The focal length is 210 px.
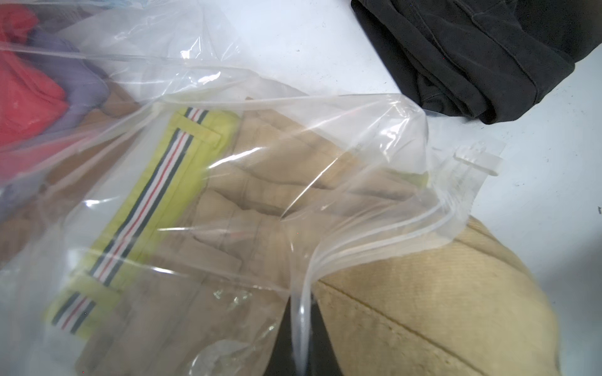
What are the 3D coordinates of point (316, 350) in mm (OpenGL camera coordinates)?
(5, -47, -64)

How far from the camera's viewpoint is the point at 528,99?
22.2cm

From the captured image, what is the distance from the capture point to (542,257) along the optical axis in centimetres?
22.0

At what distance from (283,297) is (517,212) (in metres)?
0.265

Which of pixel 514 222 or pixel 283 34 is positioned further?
pixel 283 34

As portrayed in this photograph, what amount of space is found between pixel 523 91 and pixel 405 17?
147 mm

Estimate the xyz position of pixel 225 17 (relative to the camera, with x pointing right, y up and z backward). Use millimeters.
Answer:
(-109, 230, -311)

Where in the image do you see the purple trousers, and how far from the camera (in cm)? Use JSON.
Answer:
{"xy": [74, 81], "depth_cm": 20.8}

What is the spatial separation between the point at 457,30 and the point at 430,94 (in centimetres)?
6.6

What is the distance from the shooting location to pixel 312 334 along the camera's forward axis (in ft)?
0.228

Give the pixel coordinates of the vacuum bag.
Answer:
[326, 136]

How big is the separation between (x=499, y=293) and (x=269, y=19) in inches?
14.53

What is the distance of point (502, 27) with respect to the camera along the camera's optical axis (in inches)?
9.09

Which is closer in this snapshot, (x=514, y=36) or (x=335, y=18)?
(x=514, y=36)

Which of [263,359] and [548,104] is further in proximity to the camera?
[548,104]

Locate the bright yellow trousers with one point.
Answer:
(153, 202)

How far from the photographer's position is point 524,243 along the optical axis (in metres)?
0.224

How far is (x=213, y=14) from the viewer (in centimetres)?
31.3

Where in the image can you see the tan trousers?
[424, 293]

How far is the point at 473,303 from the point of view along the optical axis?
0.100m

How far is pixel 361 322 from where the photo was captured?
0.386 feet
